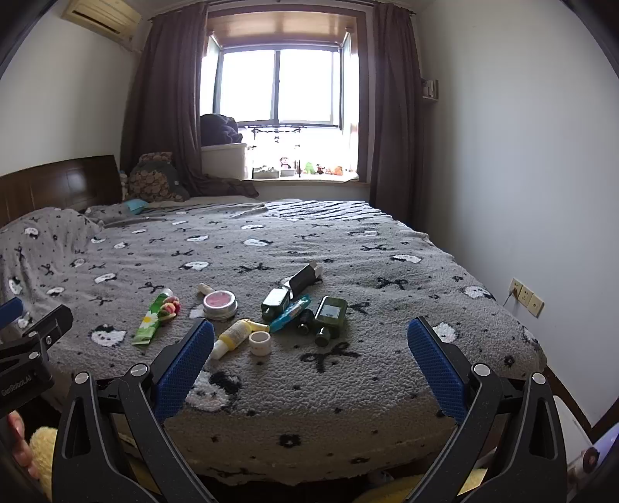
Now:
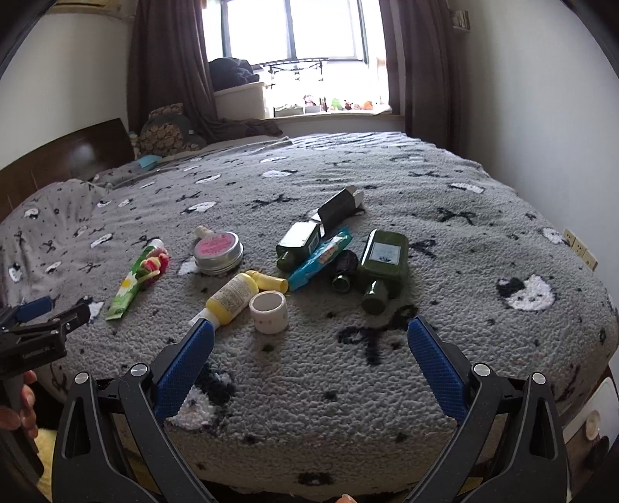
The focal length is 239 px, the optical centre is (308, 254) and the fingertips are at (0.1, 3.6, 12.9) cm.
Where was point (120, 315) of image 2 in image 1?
[148, 341]
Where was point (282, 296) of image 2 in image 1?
[268, 334]
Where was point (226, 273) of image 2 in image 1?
[226, 320]
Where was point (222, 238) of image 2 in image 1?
[223, 295]
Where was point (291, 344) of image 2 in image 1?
[274, 361]
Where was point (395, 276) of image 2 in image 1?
[335, 325]
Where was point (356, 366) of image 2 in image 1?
[311, 372]
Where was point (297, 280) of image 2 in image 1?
[276, 326]
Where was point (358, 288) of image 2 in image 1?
[313, 332]
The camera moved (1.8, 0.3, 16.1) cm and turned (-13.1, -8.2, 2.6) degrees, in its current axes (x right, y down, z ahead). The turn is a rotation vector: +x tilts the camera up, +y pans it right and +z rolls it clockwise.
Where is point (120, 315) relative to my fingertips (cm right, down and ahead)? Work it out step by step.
Match in image 1: (148, 341)
Lens distortion: too large to triangulate
Estimated depth ≈ 22.8 cm
Right of the camera ≈ -24.0 cm
Down from the camera ≈ 7.7 cm
Offset = (right, down, depth) - fingertips = (-24.0, 7.7, 22.8) - (0.1, 3.6, 12.9) = (-24.1, 4.1, 9.9) cm
Between the fingers? no
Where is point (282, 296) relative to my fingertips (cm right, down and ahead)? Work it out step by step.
Match in image 1: (268, 334)
Lens distortion: too large to triangulate
Estimated depth ≈ 21.2 cm
Right of the camera = (x - centre x) × depth / focal length = (282 - 308) × 21.2 / 239 = -2.3 cm
Down from the camera = (y - centre y) × depth / focal length = (296 - 254) × 21.2 / 239 = 3.7 cm
Offset = (right, down, depth) - fingertips = (-2.3, 3.7, 21.2) - (0.1, 3.6, 12.9) = (-2.4, 0.1, 8.3) cm
Between the fingers? no
